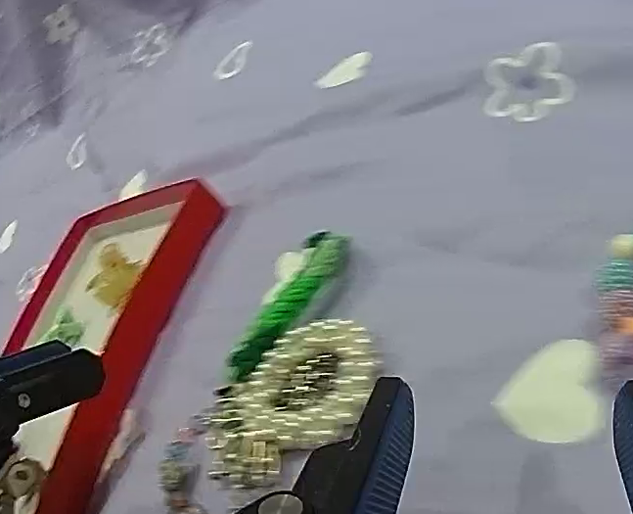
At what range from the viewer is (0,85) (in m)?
0.724

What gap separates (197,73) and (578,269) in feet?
1.344

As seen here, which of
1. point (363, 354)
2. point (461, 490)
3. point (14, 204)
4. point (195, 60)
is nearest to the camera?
point (461, 490)

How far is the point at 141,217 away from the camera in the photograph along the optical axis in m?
0.463

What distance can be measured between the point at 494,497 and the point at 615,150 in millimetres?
147

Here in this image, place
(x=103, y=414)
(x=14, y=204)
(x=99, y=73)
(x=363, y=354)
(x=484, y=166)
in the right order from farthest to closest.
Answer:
(x=14, y=204)
(x=99, y=73)
(x=103, y=414)
(x=484, y=166)
(x=363, y=354)

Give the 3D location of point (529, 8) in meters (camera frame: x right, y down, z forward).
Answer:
(0.118, -0.146, 0.314)

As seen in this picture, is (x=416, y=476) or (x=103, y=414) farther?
(x=103, y=414)

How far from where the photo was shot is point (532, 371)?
0.638ft

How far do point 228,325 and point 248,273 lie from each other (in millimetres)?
32

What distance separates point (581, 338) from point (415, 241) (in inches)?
3.71

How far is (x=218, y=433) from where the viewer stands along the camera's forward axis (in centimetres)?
26.0

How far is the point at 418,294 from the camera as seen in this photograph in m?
0.246

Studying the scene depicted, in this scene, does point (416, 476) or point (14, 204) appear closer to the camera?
point (416, 476)

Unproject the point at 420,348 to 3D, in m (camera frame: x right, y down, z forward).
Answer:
(0.040, 0.036, 0.231)

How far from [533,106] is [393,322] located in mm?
121

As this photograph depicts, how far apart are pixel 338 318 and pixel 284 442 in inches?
2.45

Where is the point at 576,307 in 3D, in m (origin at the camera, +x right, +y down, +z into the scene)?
(0.091, 0.019, 0.197)

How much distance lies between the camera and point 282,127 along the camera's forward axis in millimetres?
392

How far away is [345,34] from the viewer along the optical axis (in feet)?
1.334

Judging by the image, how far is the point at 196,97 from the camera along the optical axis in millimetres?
500

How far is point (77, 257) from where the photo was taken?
1.709 feet
